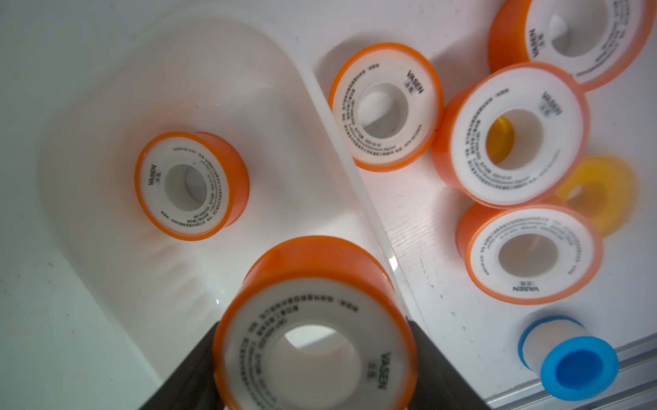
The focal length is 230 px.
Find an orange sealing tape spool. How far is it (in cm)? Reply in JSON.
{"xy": [190, 169], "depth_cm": 16.6}
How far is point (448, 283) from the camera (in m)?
0.19
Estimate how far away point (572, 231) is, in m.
0.13
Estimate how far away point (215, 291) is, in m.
0.20
